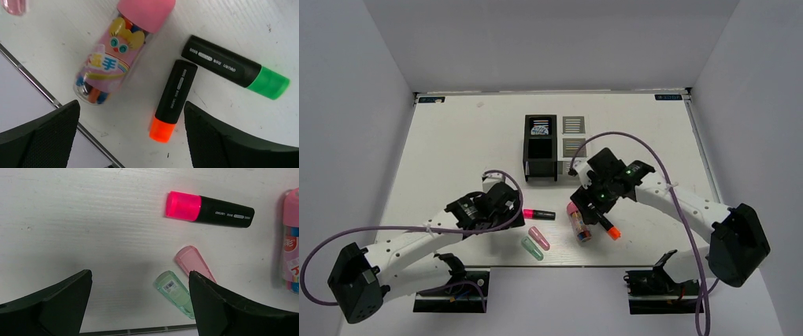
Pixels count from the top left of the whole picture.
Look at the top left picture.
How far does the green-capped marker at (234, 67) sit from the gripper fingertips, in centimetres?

10.9 cm from the fingertips.

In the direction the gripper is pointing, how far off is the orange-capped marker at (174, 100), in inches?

Around 1.6 in to go.

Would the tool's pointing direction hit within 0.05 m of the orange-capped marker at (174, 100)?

no

